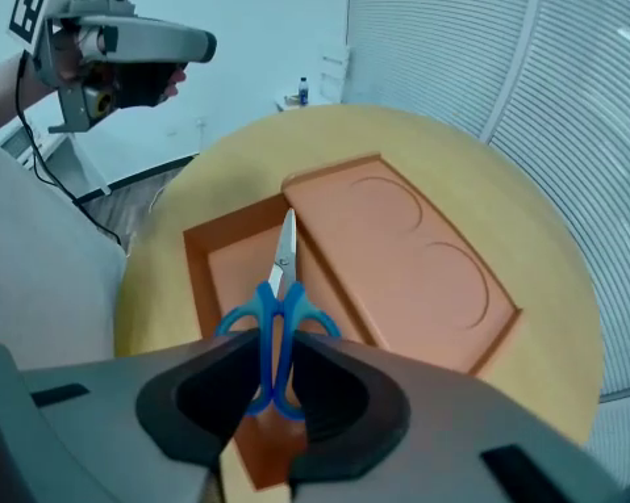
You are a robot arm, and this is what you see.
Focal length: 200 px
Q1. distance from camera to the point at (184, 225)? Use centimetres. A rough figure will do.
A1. Estimated at 27 cm.

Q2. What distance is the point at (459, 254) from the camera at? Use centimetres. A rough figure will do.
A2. 18 cm.

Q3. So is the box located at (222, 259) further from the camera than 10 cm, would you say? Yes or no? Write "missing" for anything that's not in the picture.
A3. Yes.

